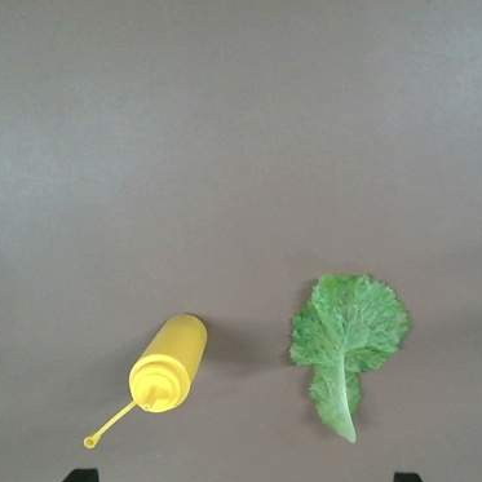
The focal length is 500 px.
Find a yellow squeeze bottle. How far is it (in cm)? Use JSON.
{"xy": [164, 371], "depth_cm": 37.2}
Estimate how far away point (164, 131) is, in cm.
48.2
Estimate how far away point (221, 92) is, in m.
0.475
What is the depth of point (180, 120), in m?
0.480
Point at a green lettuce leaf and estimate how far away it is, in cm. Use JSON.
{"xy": [350, 326], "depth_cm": 50.8}
